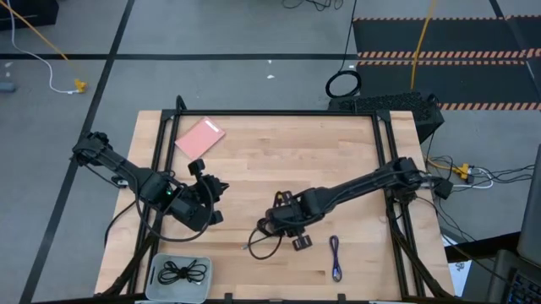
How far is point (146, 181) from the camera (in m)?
0.60
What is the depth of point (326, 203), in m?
0.66
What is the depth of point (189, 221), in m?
0.59
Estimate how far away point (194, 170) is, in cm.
73.3
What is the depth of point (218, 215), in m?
0.72
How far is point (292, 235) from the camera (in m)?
0.82
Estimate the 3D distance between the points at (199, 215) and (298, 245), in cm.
32.5
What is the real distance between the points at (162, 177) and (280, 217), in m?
0.30
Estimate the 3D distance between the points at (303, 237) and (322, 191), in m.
0.21
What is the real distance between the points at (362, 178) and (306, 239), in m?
0.27
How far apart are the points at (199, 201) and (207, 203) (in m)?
0.05
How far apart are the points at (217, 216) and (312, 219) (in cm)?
24.8
